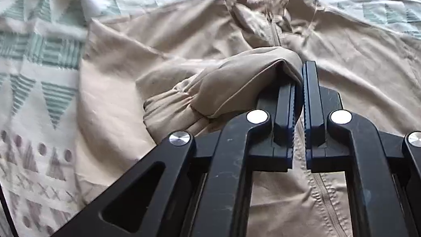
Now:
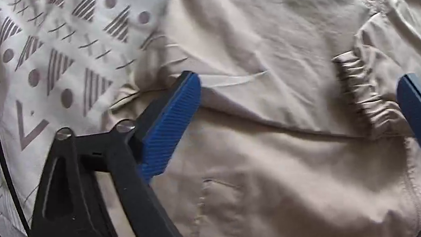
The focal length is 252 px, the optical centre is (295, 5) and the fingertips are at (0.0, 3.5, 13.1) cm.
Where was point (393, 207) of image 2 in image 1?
out of view
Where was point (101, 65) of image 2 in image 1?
[58, 203]
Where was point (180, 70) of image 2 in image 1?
[89, 199]
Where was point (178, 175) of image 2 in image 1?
out of view
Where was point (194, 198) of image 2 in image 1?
out of view
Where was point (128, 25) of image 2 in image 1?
[61, 165]
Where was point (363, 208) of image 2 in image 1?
out of view
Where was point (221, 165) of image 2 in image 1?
out of view
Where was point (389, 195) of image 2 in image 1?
out of view
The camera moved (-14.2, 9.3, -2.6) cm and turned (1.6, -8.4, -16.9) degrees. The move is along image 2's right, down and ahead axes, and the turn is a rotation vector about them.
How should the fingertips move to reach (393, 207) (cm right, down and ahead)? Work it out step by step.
In image 1: out of view, so can't triangulate
Estimated depth ≈ 19.8 cm
Right of the camera ≈ 11.1 cm
Down from the camera ≈ 22.8 cm
From the fingertips = (right, down, depth) - fingertips = (11.1, 22.8, 19.8) - (0.0, 3.5, 13.1) = (11.1, 19.3, 6.7) cm
Would closing now pinch that exact spot? no
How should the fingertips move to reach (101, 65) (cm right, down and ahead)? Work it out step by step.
In image 1: (58, 203)
Lens distortion: too large to triangulate
Estimated depth ≈ 17.6 cm
Right of the camera ≈ -18.0 cm
Down from the camera ≈ 5.6 cm
From the fingertips = (right, down, depth) - fingertips = (-18.0, 5.6, 17.6) - (0.0, 3.5, 13.1) = (-18.0, 2.1, 4.5) cm
Would closing now pinch that exact spot? no
